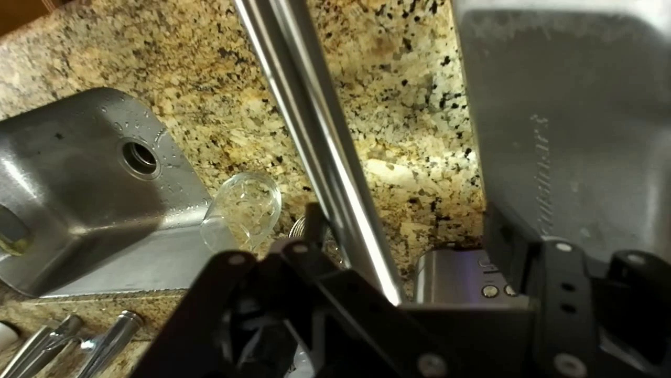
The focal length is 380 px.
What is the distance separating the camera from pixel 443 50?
383 millimetres

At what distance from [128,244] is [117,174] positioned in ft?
0.610

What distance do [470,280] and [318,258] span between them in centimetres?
38.0

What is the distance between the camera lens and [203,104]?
485mm

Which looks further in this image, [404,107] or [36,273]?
[36,273]

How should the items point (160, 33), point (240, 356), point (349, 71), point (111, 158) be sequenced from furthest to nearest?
point (111, 158) > point (160, 33) > point (349, 71) > point (240, 356)

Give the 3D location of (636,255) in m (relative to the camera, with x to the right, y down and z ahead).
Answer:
(0.089, 0.019, 0.115)

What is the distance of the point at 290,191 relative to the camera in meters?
0.533

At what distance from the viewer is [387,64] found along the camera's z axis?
0.405 metres

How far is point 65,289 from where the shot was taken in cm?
93.2

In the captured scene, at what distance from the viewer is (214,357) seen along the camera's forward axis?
80 mm

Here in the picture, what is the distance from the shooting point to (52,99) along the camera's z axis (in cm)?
54.3

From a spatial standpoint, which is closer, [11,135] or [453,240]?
[453,240]

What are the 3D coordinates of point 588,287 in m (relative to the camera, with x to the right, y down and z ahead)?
(0.061, 0.024, 0.094)

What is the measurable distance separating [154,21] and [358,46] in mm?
237

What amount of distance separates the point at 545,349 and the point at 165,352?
0.246ft

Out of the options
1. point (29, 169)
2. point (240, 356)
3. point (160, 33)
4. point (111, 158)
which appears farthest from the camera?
point (29, 169)

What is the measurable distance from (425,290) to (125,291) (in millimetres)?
680

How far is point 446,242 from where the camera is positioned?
520 mm

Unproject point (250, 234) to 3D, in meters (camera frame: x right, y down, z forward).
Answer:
(-0.121, 0.062, 0.534)

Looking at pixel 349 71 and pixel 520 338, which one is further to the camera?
pixel 349 71

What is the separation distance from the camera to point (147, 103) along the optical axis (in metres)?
0.506

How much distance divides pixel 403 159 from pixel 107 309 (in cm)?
77.9
